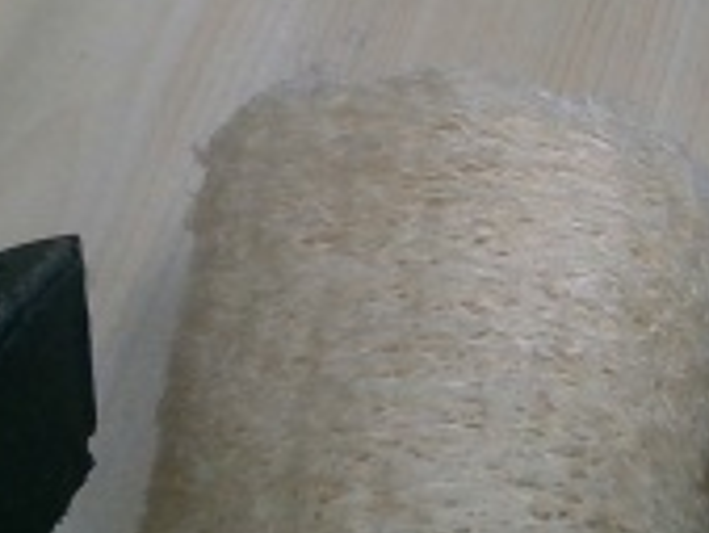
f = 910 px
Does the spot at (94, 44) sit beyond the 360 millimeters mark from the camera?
no
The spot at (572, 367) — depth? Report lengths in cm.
Around 8.2 centimeters.
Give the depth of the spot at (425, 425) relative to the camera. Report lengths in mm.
Roughly 78 millimeters.
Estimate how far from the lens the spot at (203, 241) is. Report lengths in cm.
About 9.8 centimeters.
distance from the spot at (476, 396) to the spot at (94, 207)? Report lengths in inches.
Roughly 3.6 inches in a straight line.
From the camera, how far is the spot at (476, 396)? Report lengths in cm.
It's roughly 7.9 centimeters from the lens.
